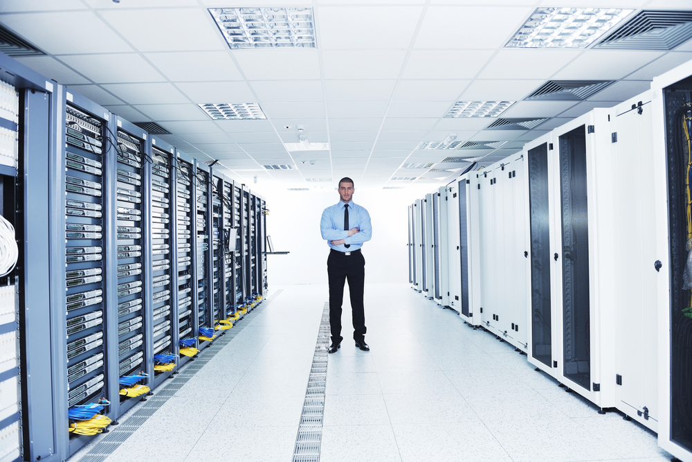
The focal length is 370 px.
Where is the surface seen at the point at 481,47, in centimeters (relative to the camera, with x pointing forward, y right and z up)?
(288, 106, 143)

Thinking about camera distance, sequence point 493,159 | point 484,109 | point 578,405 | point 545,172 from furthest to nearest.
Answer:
point 493,159
point 484,109
point 545,172
point 578,405

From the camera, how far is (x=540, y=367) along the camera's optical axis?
2975 mm

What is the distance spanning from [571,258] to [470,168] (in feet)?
15.3

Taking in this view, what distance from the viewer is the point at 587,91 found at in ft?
12.9

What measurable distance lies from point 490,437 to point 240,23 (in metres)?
3.04

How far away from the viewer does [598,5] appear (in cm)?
240

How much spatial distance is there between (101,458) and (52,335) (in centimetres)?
69

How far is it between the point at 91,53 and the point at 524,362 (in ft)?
14.5

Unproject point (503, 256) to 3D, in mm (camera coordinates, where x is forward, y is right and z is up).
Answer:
(3809, 1626, -264)

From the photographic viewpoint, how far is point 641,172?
204 centimetres

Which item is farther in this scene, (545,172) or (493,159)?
(493,159)

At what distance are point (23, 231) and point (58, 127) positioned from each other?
20.3 inches

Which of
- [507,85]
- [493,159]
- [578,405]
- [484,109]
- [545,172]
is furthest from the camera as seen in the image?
[493,159]

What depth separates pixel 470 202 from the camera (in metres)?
4.52

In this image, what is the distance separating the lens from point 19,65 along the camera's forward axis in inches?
61.2

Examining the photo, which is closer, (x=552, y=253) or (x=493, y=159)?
(x=552, y=253)

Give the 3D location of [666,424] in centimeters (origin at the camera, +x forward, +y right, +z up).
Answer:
(180, 157, -95)

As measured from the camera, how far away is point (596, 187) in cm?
227

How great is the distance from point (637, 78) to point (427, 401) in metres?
3.63

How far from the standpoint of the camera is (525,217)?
318 cm

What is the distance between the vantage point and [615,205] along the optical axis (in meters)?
2.25

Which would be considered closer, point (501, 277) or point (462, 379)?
point (462, 379)
